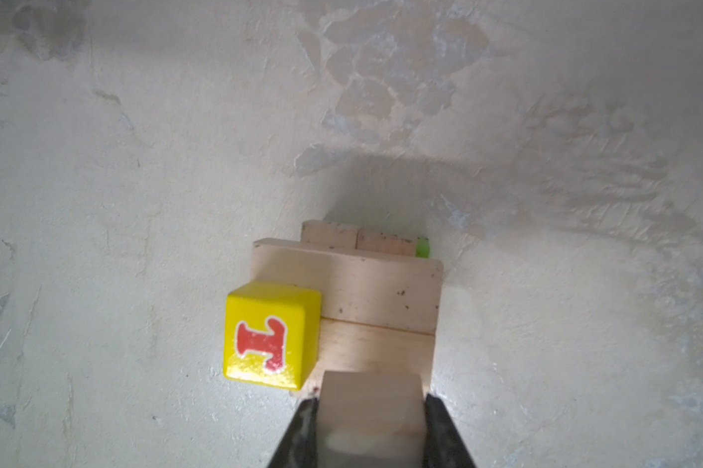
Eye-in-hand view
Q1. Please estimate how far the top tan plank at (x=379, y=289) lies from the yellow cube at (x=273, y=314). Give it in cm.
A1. 3.9 cm

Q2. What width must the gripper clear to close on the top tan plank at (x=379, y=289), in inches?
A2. 1.0 in

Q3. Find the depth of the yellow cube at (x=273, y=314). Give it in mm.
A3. 114 mm

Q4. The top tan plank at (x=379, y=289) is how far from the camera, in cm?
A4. 12.8 cm

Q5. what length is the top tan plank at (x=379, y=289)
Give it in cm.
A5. 7.4 cm

